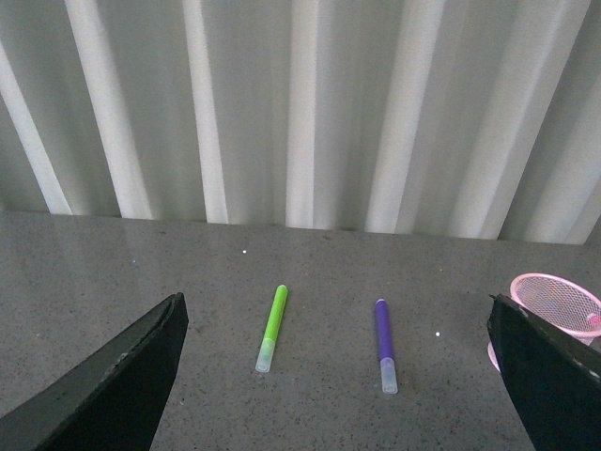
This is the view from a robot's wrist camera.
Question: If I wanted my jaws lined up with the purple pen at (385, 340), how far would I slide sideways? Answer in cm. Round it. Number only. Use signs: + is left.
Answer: -9

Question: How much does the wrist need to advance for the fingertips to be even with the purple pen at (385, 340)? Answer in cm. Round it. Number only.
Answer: 24

